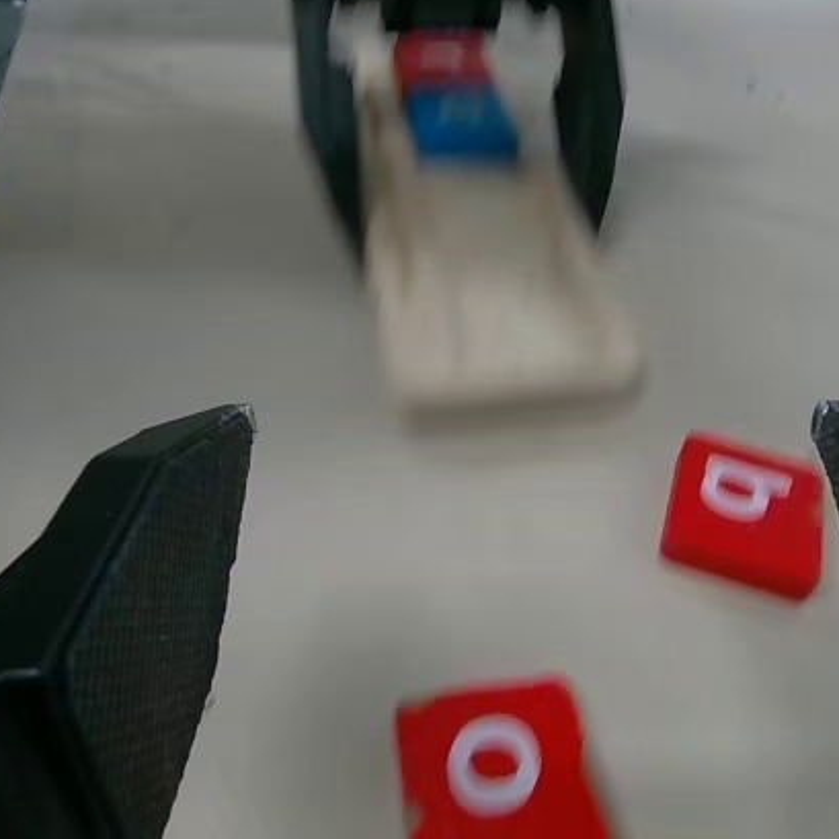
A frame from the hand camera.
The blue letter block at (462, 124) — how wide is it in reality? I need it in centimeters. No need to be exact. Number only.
3
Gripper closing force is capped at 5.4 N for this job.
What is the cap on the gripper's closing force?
5.4 N
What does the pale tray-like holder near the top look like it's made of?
Light-coloured wood
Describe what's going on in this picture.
Dark gripper fingers reach in from the left and right edges over a pale surface where two red letter tiles lie. Further back, another dark gripper is around a blurry, light-coloured holder with a red piece and a blue piece in it.
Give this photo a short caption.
Robot grippers with letter tiles and a holder
